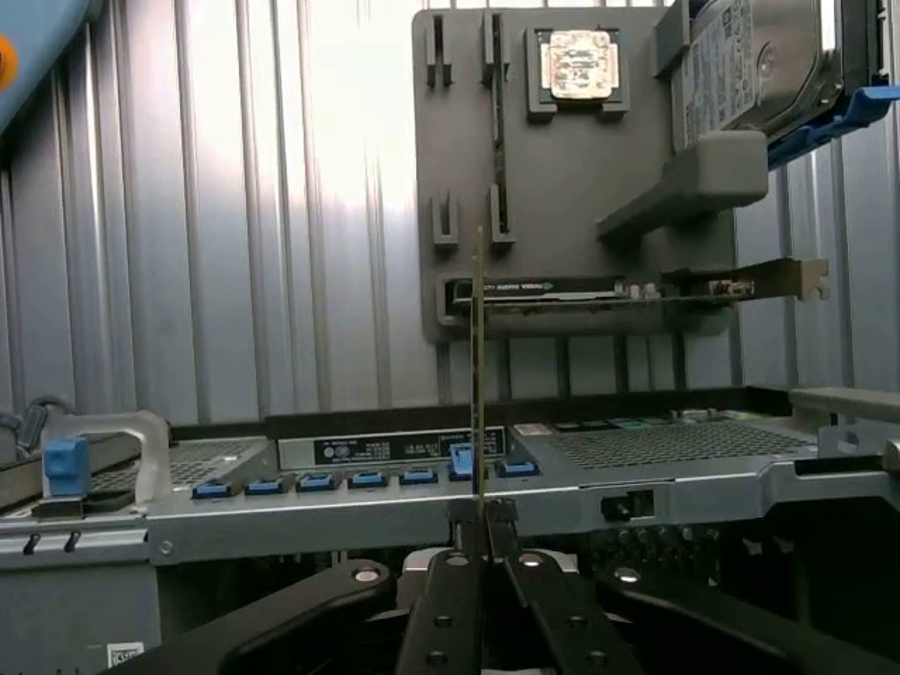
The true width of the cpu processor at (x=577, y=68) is five centimetres.
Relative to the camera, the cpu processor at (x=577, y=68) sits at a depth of thirty-five centimetres.
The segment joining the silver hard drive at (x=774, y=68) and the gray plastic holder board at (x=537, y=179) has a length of fourteen centimetres.
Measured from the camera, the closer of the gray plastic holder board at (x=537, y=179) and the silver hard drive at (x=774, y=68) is the silver hard drive.
